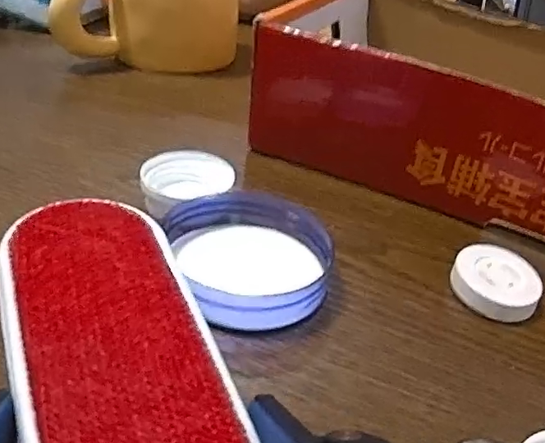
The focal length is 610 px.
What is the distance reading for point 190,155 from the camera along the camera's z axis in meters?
0.284

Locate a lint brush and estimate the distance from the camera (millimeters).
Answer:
(123, 350), 134 millimeters

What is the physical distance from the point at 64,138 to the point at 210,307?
0.550ft

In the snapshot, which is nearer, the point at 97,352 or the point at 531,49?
the point at 97,352

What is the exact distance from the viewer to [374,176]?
12.10 inches

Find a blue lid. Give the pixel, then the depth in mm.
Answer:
(249, 260), 240 mm

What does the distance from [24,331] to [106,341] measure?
20mm

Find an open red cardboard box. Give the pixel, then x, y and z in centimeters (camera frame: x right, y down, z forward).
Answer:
[499,162], at (10.8, -2.8, 27.4)

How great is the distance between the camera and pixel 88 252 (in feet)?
0.526

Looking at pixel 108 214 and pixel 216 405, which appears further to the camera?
pixel 108 214

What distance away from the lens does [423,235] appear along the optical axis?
282 mm

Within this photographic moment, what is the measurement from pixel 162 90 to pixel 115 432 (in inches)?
12.37

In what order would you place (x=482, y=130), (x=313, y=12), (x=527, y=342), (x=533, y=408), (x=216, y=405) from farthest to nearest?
(x=313, y=12)
(x=482, y=130)
(x=527, y=342)
(x=533, y=408)
(x=216, y=405)

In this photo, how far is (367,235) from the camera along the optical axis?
27.6 centimetres

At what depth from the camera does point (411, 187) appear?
302 mm

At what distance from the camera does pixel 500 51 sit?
1.501ft

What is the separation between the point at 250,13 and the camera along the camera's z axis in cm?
56.1

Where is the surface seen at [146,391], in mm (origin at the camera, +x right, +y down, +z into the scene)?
(-26, 37, 126)

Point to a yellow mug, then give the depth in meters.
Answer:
(171,10), 0.402 meters

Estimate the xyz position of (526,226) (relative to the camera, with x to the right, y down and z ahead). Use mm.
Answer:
(126, 1, 283)

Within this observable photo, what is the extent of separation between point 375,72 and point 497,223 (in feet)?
0.310
